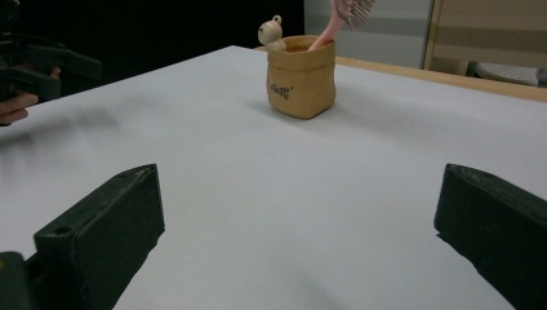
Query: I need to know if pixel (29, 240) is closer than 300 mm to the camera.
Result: yes
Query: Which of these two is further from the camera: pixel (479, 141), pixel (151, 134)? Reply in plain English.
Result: Farther: pixel (151, 134)
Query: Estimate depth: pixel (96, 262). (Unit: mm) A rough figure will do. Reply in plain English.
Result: 61 mm, roughly.
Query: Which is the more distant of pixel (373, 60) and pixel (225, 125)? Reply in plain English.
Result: Pixel (373, 60) is further away.
